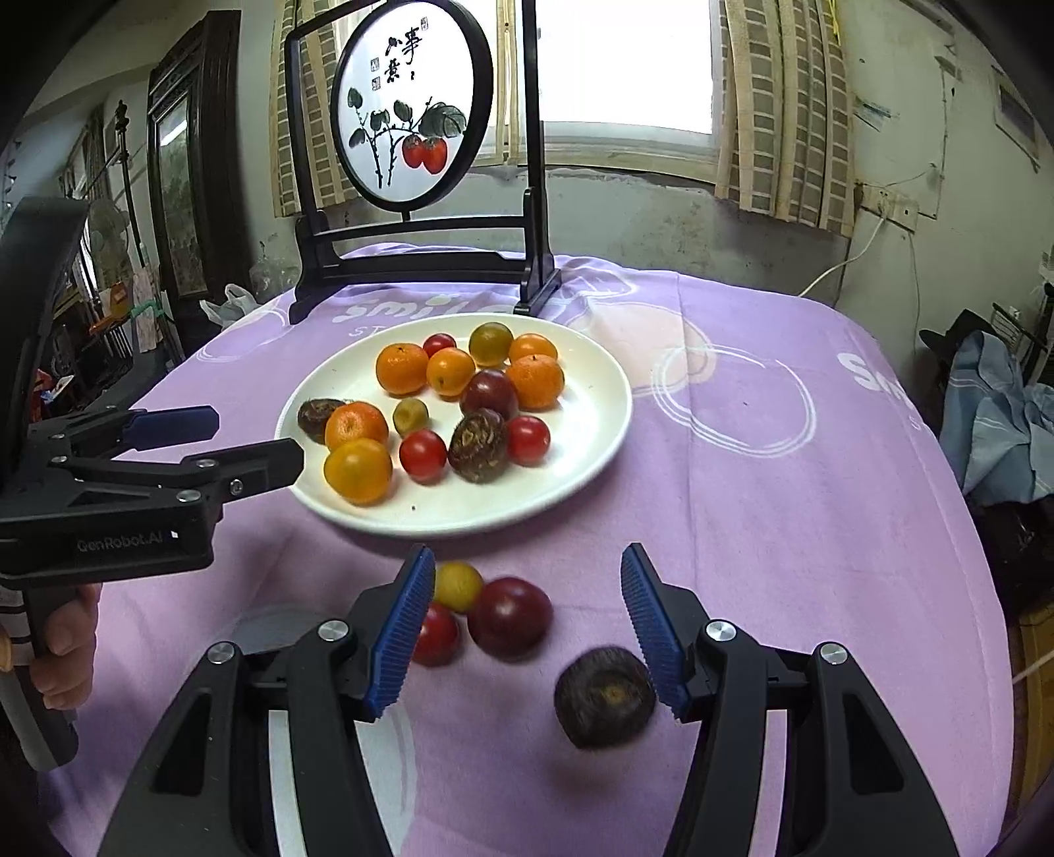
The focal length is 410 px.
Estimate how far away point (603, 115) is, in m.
0.77
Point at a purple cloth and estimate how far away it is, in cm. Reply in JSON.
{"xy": [777, 477], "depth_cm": 23.7}
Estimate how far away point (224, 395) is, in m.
0.35
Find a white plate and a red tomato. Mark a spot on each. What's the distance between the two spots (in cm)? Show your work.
White plate: at (587, 424), depth ≈ 28.1 cm
Red tomato: at (528, 436), depth ≈ 24.4 cm
Difference in the image plane ≈ 4.2 cm
Depth difference = 28.1 - 24.4 = 3.7 cm
Straight-line distance = sqrt(difference in the image plane^2 + depth difference^2) = sqrt(4.2^2 + 3.7^2) = 5.6 cm
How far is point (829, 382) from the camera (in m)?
0.31
